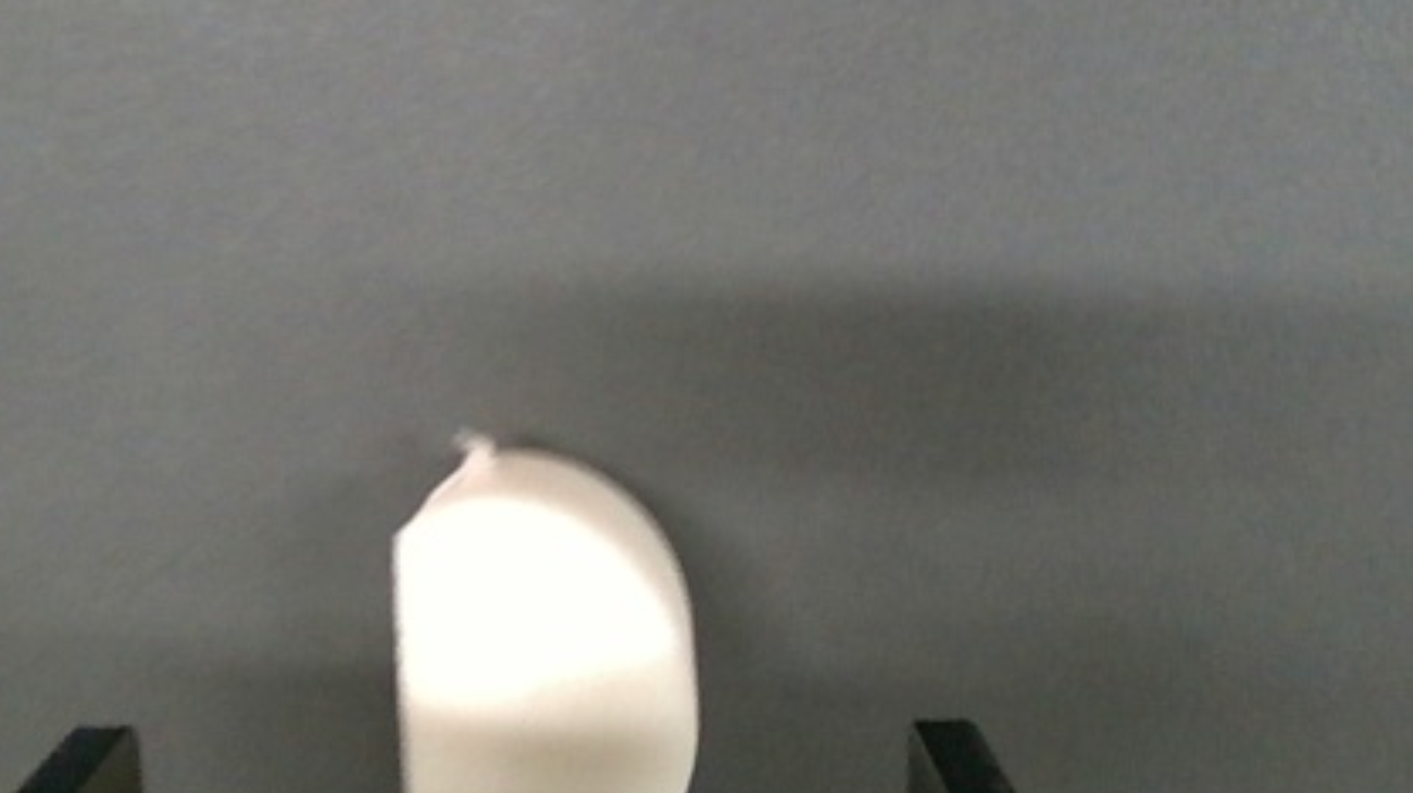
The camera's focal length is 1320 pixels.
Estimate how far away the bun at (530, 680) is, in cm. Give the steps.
Real size ≈ 4.2 cm
Edges: (399, 687), (697, 673)
Apparent size = √((697 − 399)² + (687 − 673)²) = 298 px
Depth = focal length × real size ÷ apparent size = 1320 × 4.2 ÷ 298 = 18.6 cm
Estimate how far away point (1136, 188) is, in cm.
20.4
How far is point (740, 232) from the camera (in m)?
0.205
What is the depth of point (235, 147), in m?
0.202
